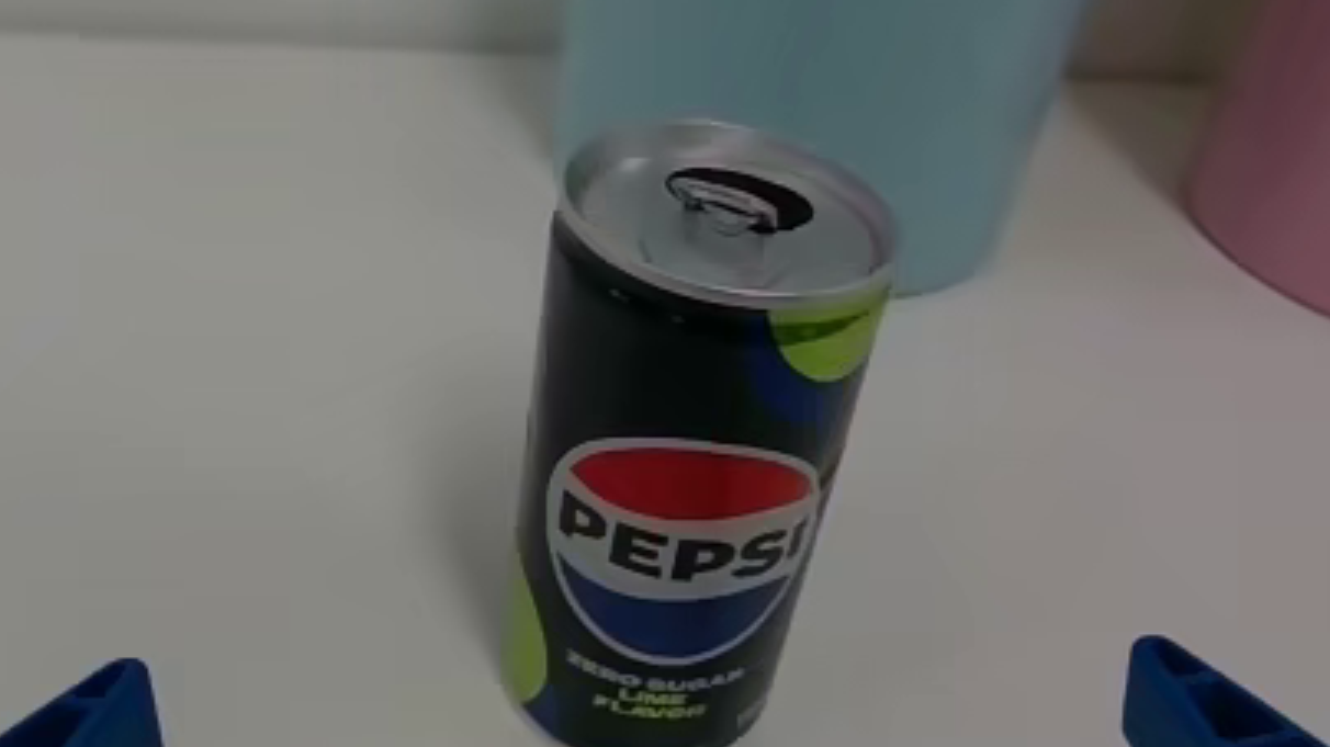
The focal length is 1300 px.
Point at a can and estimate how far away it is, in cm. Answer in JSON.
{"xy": [706, 340], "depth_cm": 17.9}
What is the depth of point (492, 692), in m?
0.242
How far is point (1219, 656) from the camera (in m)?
0.277
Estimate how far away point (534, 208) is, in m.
0.400
